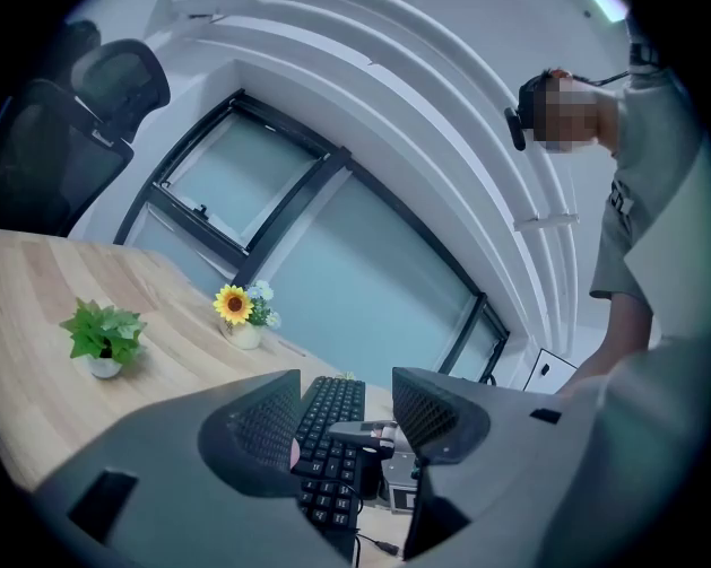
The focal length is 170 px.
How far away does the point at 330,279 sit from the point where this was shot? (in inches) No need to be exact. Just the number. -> 41
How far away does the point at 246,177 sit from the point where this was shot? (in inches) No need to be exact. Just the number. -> 32
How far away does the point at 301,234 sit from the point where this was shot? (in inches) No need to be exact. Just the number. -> 38
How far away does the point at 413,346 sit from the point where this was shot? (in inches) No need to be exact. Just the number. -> 50
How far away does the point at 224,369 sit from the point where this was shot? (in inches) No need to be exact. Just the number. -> 11
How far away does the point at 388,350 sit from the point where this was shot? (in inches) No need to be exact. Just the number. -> 47
